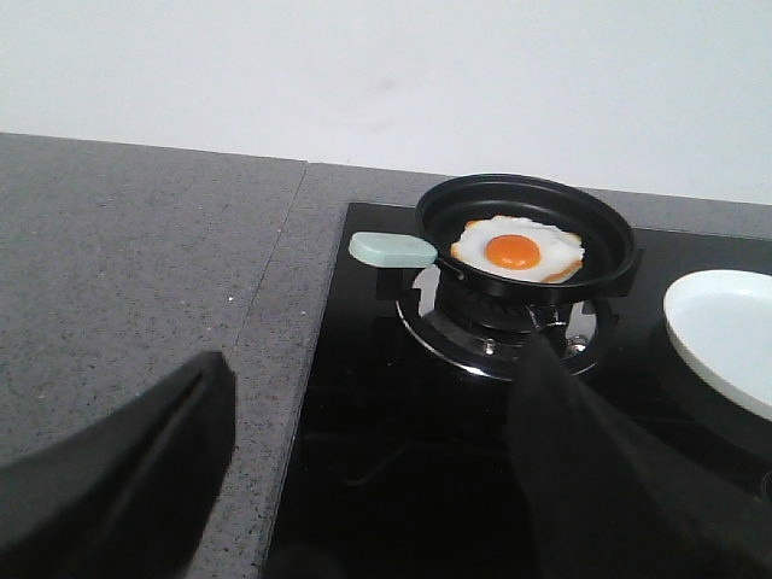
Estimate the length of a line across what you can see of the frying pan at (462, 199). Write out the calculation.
Actual size ≈ 16.3 cm
Edge pixels: (415, 210), (636, 269)
Size in pixels = √((636 - 415)² + (269 - 210)²) = 229 px
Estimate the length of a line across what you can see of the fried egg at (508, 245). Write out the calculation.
Actual size ≈ 9.1 cm
Edge pixels: (461, 234), (581, 264)
Size in pixels = √((581 - 461)² + (264 - 234)²) = 124 px
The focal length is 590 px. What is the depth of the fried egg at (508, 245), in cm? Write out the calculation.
Distance from the camera = focal length × actual size / size in pixels = 590 × 9.1 / 124 = 43.3 cm
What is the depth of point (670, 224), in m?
0.65
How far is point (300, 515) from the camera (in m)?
0.33
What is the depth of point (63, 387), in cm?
40.3
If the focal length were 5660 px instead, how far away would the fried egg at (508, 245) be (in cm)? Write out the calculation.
Distance from the camera = focal length × actual size / size in pixels = 5660 × 9.1 / 124 = 415.4 cm
